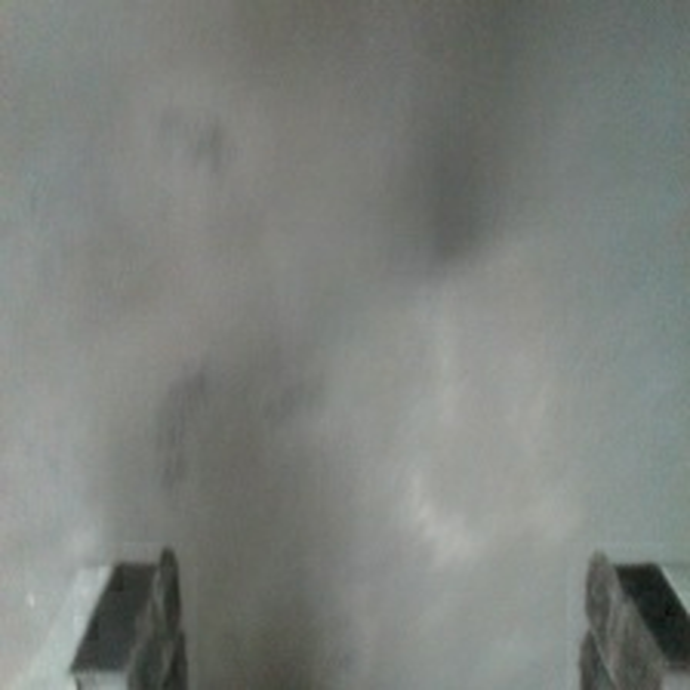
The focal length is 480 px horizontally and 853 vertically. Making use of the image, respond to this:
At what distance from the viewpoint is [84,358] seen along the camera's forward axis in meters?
0.110

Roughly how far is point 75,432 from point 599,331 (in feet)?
0.423

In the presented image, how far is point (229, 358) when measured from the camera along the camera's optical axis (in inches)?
4.51

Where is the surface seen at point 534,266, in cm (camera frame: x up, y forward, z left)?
(1.0, 11.8, -4.5)

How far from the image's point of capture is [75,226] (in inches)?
4.07

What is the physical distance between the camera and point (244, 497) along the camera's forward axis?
12.4cm

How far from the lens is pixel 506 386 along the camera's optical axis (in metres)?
0.125

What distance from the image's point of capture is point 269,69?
100 mm

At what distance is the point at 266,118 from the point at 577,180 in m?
0.072

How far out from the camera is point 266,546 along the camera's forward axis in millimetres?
128

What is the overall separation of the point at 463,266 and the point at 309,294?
3.7 cm

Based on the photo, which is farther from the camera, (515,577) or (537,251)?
(515,577)

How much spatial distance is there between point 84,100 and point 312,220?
0.048 m

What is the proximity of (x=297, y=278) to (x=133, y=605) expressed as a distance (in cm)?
5.3

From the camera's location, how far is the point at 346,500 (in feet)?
0.419

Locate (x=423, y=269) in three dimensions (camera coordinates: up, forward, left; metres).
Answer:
(0.009, 0.115, -0.017)

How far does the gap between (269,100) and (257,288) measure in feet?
0.079

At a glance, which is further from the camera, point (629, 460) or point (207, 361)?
point (629, 460)

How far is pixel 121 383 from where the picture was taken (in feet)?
0.370

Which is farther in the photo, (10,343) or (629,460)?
(629,460)

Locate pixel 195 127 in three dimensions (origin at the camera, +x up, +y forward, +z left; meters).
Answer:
(0.025, 0.101, 0.032)
